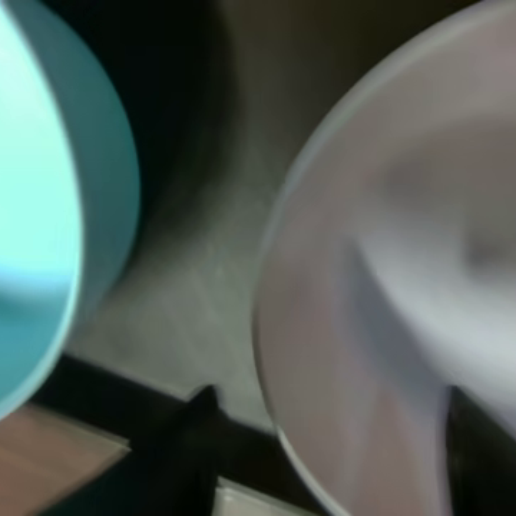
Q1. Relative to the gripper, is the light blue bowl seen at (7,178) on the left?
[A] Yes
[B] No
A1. [A]

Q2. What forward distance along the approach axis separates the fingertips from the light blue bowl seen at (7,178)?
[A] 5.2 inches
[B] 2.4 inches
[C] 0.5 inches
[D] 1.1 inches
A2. [B]

